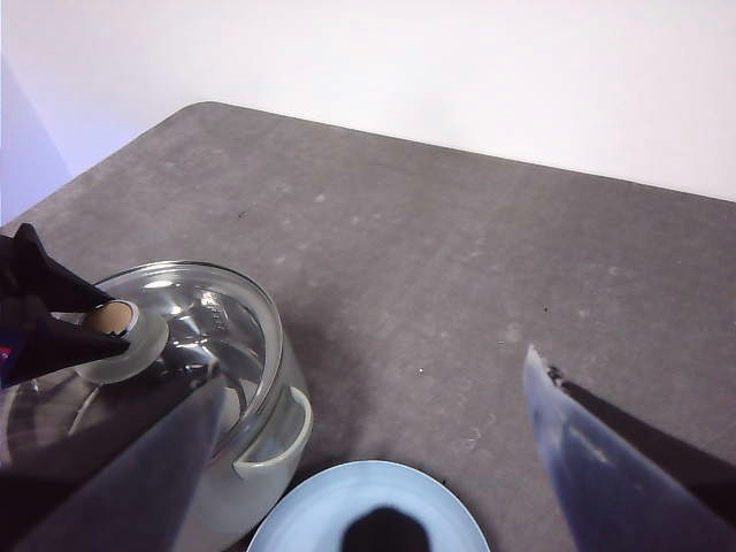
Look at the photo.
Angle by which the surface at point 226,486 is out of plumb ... 5°
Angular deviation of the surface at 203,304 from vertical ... 16°
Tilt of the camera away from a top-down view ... 45°
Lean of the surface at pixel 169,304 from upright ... 15°
